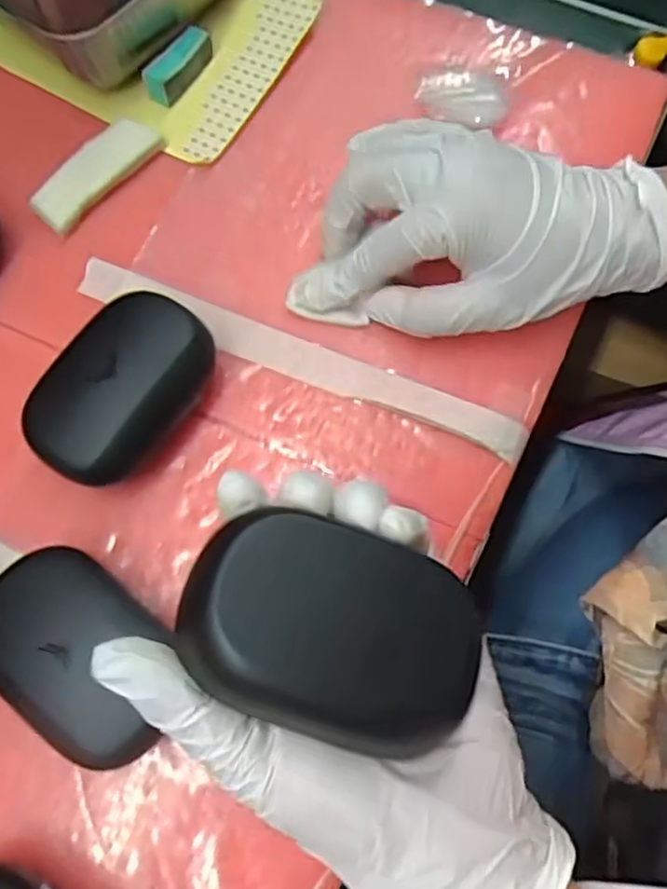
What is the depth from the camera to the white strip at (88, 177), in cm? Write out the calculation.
Edge pixels: (42, 221), (148, 127)
Physical span parallel to the image plane ≈ 7.0 cm
Span in the image = √((148 − 42)² + (221 − 127)²) = 142 px
Focal length ≈ 670 px
Distance = focal length × physical span ÷ span in the image = 670 × 7.0 ÷ 142 = 33.0 cm
